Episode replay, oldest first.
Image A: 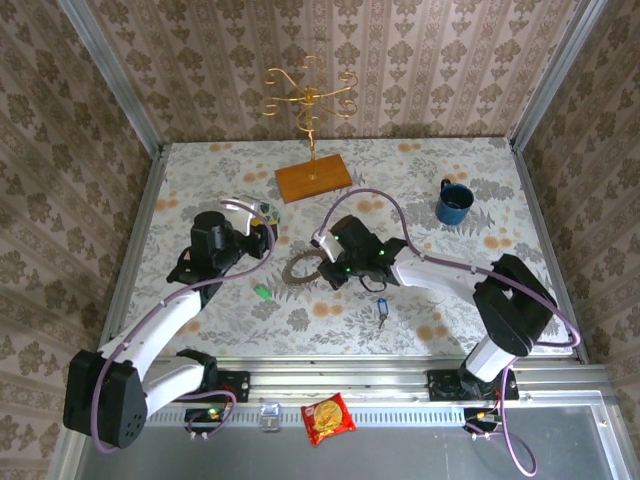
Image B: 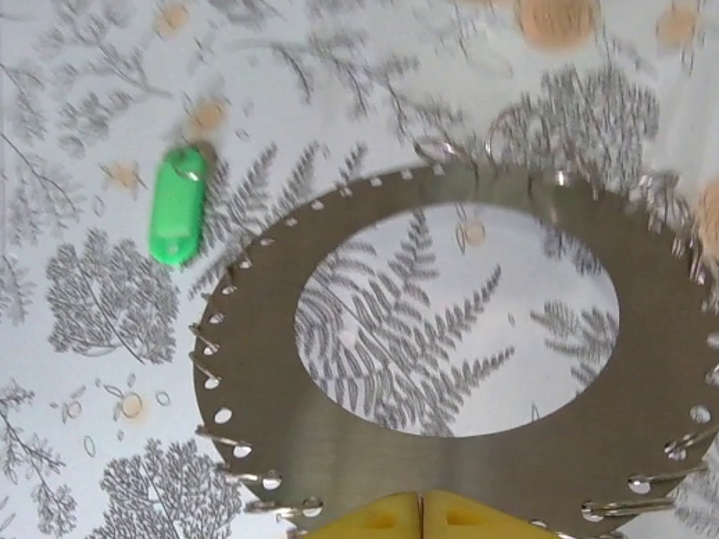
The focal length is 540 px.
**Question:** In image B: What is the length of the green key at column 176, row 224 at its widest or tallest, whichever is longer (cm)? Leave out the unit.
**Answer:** 5.0

